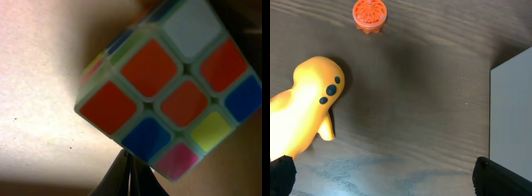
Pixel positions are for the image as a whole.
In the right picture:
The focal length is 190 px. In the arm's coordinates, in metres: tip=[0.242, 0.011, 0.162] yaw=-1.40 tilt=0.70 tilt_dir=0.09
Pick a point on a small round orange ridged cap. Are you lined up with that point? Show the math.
Small round orange ridged cap: at (370, 13)
Where the gripper would land, going straight down: (371, 152)
Gap right in the image ≈ -0.007 m
Gap up in the image ≈ 0.202 m
Image right, in the arm's axes = (cos(yaw), sin(yaw)) = (cos(-1.40), sin(-1.40)) = (0.170, -0.985)
Image up, in the arm's axes = (-sin(yaw), cos(yaw)) = (0.985, 0.170)
Move = gap right × image right + gap up × image up = -0.007 × (0.170, -0.985) + 0.202 × (0.985, 0.170) = (0.198, 0.041) m
Target = tip + move = (0.242, 0.011) + (0.198, 0.041) = (0.440, 0.052) m
Distance to move = √(0.198² + 0.041²) = 0.202 m
Lined up (within 0.02 m)? 0.202 ≥ 0.02, so no
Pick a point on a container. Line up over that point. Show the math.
Container: at (520, 111)
Where the gripper would land, going straight down: (371, 152)
Gap right in the image ≈ 0.172 m
Gap up in the image ≈ 0.051 m
Image right, in the arm's axes = (cos(yaw), sin(yaw)) = (cos(-1.40), sin(-1.40)) = (0.170, -0.985)
Image up, in the arm's axes = (-sin(yaw), cos(yaw)) = (0.985, 0.170)
Move = gap right × image right + gap up × image up = 0.172 × (0.170, -0.985) + 0.051 × (0.985, 0.170) = (0.079, -0.161) m
Target = tip + move = (0.242, 0.011) + (0.079, -0.161) = (0.321, -0.150) m
Distance to move = √(0.079² + (-0.161)²) = 0.179 m
Lined up before the move (within 0.02 m)? 0.179 ≥ 0.02, so no
